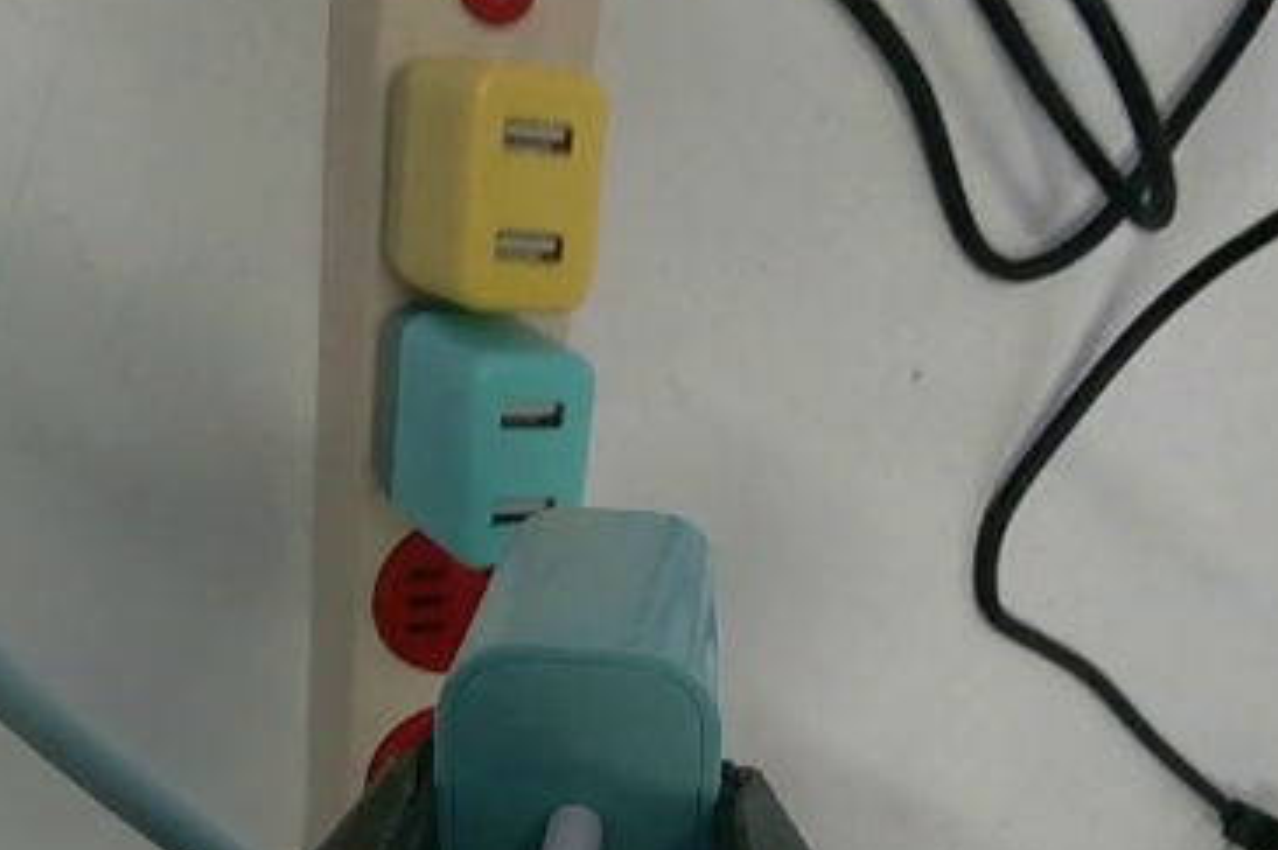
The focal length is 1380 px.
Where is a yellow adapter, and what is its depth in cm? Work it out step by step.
Location: (498, 180)
Edge pixels: (489, 313), (500, 61)
Span in pixels = sqrt((500 - 489)^2 + (313 - 61)^2) = 252 px
Actual span ≈ 4.2 cm
Distance = focal length * actual span / span in pixels = 1380 * 4.2 / 252 = 23.0 cm
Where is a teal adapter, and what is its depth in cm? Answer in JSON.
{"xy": [488, 431], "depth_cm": 24.7}
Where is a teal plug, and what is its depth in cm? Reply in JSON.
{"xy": [589, 743], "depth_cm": 13.5}
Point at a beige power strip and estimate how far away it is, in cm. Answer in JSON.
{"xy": [358, 306], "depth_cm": 27.6}
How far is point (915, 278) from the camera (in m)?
0.370
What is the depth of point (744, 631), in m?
0.386
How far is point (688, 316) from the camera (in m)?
0.341
